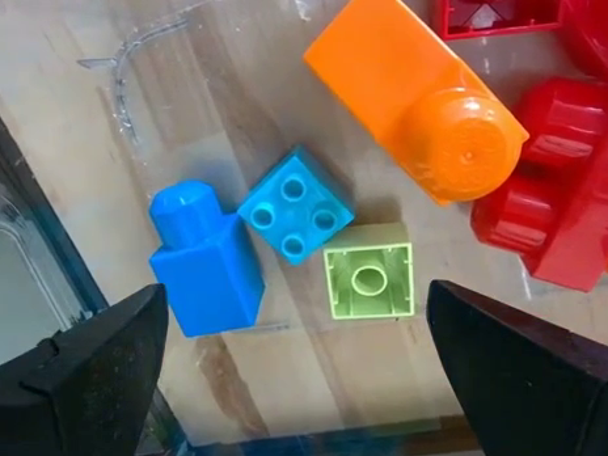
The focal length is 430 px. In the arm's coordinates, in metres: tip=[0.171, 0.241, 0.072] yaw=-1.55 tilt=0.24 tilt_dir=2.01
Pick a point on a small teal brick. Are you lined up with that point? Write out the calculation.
Small teal brick: pixel (298, 210)
Going straight down, the gripper lands at: (330, 220)
Error right in the picture ~ -0.012 m
Error up in the picture ~ 0.002 m
Picture right, in the arm's axes = (cos(yaw), sin(yaw)) = (cos(-1.55), sin(-1.55)) = (0.021, -1.000)
Picture up, in the arm's axes = (-sin(yaw), cos(yaw)) = (1.000, 0.021)
Move = error right * picture right + error up * picture up = -0.012 * (0.021, -1.000) + 0.002 * (1.000, 0.021) = (0.002, 0.012) m
New position = tip + move = (0.171, 0.241) + (0.002, 0.012) = (0.173, 0.253) m
Distance to move = sqrt(0.002**2 + 0.012**2) = 0.012 m
Lined up (within 0.02 m)? 0.012 < 0.02, so yes
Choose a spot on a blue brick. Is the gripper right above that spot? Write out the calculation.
Blue brick: pixel (205, 262)
Going straight down, the gripper lands at: (330, 220)
Error right in the picture ~ -0.045 m
Error up in the picture ~ -0.017 m
Picture right, in the arm's axes = (cos(yaw), sin(yaw)) = (cos(-1.55), sin(-1.55)) = (0.021, -1.000)
Picture up, in the arm's axes = (-sin(yaw), cos(yaw)) = (1.000, 0.021)
Move = error right * picture right + error up * picture up = -0.045 * (0.021, -1.000) + (-0.017) * (1.000, 0.021) = (-0.018, 0.045) m
New position = tip + move = (0.171, 0.241) + (-0.018, 0.045) = (0.153, 0.286) m
Distance to move = sqrt((-0.018)**2 + 0.045**2) = 0.048 m
Lined up (within 0.02 m)? 0.048 >= 0.02, so no
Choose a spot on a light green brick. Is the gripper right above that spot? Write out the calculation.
Light green brick: pixel (367, 254)
Going straight down, the gripper lands at: (330, 220)
Error right in the picture ~ 0.015 m
Error up in the picture ~ -0.014 m
Picture right, in the arm's axes = (cos(yaw), sin(yaw)) = (cos(-1.55), sin(-1.55)) = (0.021, -1.000)
Picture up, in the arm's axes = (-sin(yaw), cos(yaw)) = (1.000, 0.021)
Move = error right * picture right + error up * picture up = 0.015 * (0.021, -1.000) + (-0.014) * (1.000, 0.021) = (-0.014, -0.015) m
New position = tip + move = (0.171, 0.241) + (-0.014, -0.015) = (0.157, 0.226) m
Distance to move = sqrt((-0.014)**2 + (-0.015)**2) = 0.021 m
Lined up (within 0.02 m)? 0.021 >= 0.02, so no
